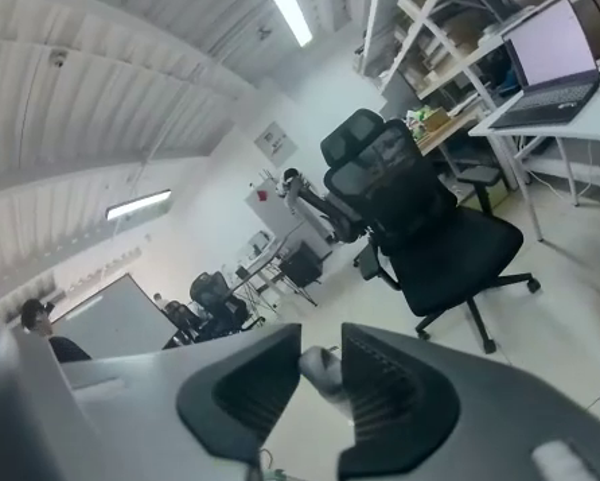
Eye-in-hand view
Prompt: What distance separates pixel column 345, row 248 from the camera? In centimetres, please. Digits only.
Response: 292.3

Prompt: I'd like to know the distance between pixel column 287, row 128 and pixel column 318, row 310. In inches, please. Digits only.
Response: 103.9

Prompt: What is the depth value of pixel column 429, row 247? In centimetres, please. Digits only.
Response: 83.1

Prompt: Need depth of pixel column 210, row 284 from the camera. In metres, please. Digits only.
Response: 2.494

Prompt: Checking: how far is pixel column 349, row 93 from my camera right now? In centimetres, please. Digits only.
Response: 255.8

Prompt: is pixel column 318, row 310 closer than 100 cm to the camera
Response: no

